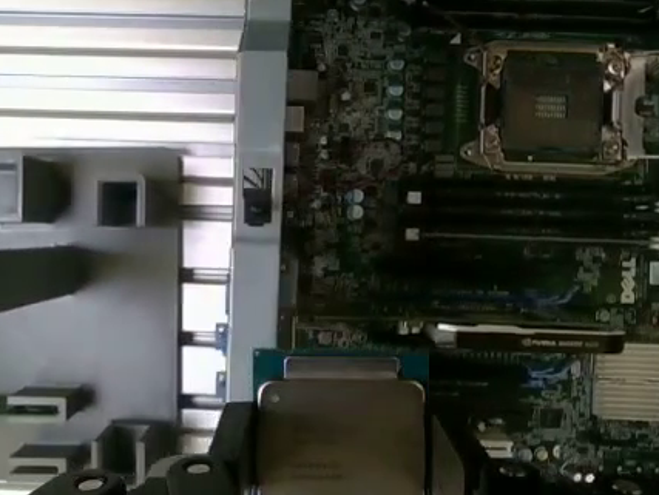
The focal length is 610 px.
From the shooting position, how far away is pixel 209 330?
0.378m

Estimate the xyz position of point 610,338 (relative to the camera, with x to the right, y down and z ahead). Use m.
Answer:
(0.132, 0.043, 0.295)

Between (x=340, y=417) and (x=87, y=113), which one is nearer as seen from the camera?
(x=340, y=417)

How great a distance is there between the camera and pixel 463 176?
35.8cm

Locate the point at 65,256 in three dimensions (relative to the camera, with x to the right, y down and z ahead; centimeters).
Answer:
(-15.8, 0.6, 35.6)

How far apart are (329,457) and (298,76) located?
22.3 centimetres

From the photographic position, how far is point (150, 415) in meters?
0.374

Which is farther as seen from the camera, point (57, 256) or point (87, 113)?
point (87, 113)

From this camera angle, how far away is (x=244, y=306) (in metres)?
0.207

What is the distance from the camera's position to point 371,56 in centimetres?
35.5

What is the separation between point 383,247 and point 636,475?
201 mm

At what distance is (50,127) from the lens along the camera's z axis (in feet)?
1.221

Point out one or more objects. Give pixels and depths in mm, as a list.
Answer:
- cpu [340,452]: 156 mm
- open socket [551,108]: 358 mm

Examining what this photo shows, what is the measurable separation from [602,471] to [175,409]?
25.8 centimetres

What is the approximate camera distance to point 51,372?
1.213ft

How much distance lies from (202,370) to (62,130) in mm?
175

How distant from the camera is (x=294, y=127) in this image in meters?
0.327

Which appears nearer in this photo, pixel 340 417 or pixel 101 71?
pixel 340 417
